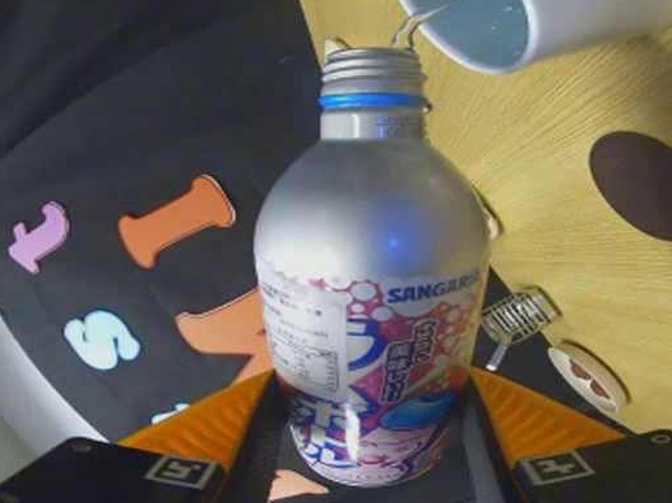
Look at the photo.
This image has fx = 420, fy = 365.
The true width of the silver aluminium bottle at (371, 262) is 5.8 cm.
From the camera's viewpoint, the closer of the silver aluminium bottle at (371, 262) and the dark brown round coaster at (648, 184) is the silver aluminium bottle.
